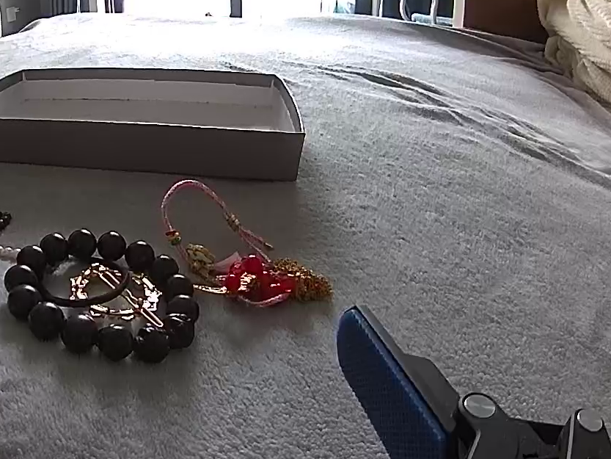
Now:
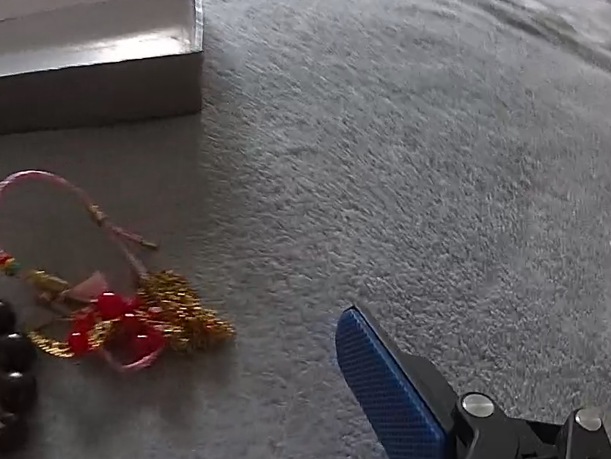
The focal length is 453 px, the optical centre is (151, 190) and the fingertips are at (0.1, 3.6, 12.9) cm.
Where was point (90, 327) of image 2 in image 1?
[240, 275]
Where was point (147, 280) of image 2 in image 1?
[271, 262]
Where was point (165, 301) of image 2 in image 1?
[287, 269]
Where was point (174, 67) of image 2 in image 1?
[282, 142]
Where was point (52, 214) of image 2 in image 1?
[201, 214]
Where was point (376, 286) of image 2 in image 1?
[420, 277]
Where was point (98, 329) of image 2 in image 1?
[244, 278]
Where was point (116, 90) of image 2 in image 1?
[230, 153]
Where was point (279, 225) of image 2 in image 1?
[355, 242]
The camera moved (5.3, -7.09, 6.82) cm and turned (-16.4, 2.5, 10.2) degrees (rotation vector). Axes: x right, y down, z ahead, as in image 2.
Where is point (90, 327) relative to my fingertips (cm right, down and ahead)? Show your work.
In image 1: (240, 275)
Lens distortion: small
Corrected for the turn = (240, 275) rotated by (16.4, -2.5, -10.2) degrees = (221, 130)
Shift in y = 130 - 327 = -197 px
Pixels from centre = 130 - 190 = -60 px
Depth = (focal length × move down - pixels from centre × move ahead) / shift = (453 × (-7.09) - (-60) × 6.82) / (-197) = (-3211.77 - (-409.2)) / (-197) = -2802.57 / (-197) = 14.2 cm
Right of the camera ≈ -2.0 cm
Down from the camera ≈ 4.5 cm
From the fingertips = (right, down, depth) - fingertips = (-2.0, 4.5, 14.2) - (0.1, 3.6, 12.9) = (-2.1, 0.9, 1.3) cm
Would the fingertips close on that exact spot? maybe
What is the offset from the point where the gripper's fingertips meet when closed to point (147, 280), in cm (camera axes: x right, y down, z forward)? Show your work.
In image 1: (271, 262)
Lens distortion: small
Corrected for the turn = (271, 262) rotated by (16.4, -2.5, -10.2) degrees = (249, 111)
Shift in y = 111 - 280 = -169 px
Pixels from centre = 111 - 190 = -79 px
Depth = (focal length × move down - pixels from centre × move ahead) / shift = (453 × (-7.09) - (-79) × 6.82) / (-169) = (-3211.77 - (-538.78)) / (-169) = -2672.99 / (-169) = 15.8 cm
Right of the camera = (x - centre x) × depth / focal length = (147 - 151) × 15.8 / 453 = -0.1 cm
Down from the camera = (y - centre y) × depth / focal length = (280 - 190) × 15.8 / 453 = 3.1 cm
From the fingertips = (right, down, depth) - fingertips = (-0.1, 3.1, 15.8) - (0.1, 3.6, 12.9) = (-0.2, -0.5, 2.9) cm
Would the fingertips close on that exact spot? no
